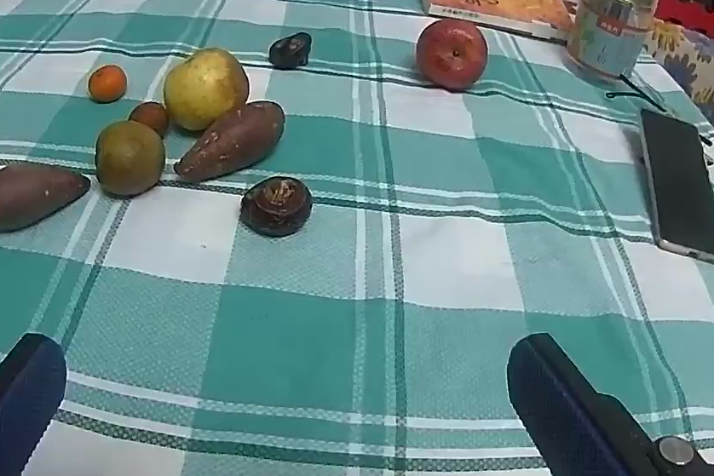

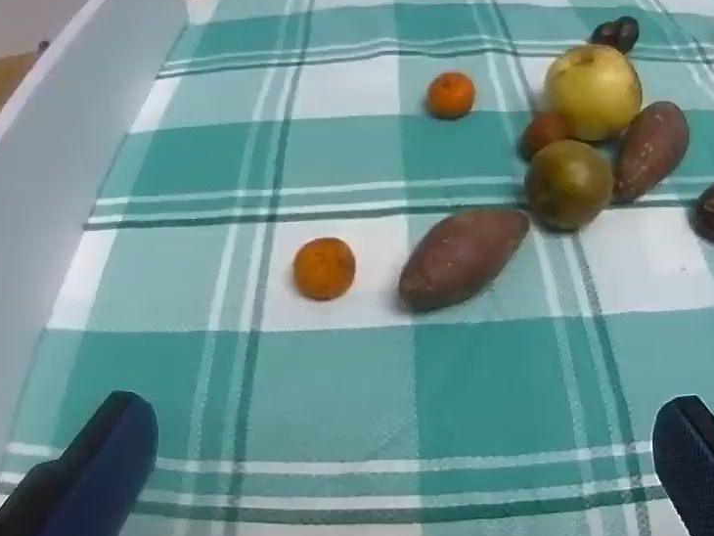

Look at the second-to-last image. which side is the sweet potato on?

left

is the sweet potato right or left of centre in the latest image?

right

